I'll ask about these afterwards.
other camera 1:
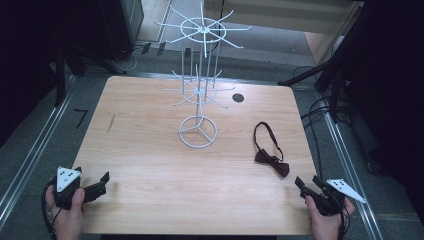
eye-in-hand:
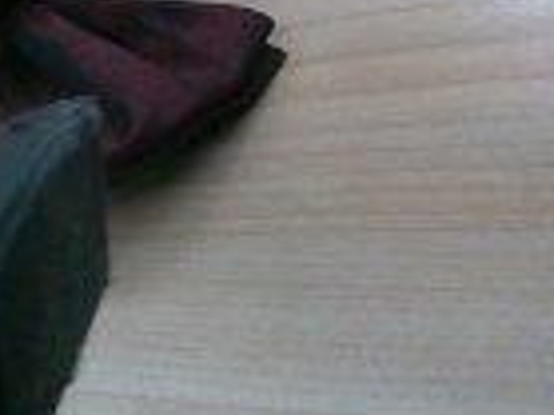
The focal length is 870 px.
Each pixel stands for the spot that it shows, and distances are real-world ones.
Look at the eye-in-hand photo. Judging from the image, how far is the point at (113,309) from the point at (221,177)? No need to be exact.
About 1 inch, straight-line.
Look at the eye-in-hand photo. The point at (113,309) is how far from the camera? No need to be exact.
It's about 6 inches away.
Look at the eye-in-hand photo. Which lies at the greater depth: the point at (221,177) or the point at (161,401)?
The point at (221,177) is the more distant one.
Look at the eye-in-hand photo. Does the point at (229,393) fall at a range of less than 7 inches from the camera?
yes
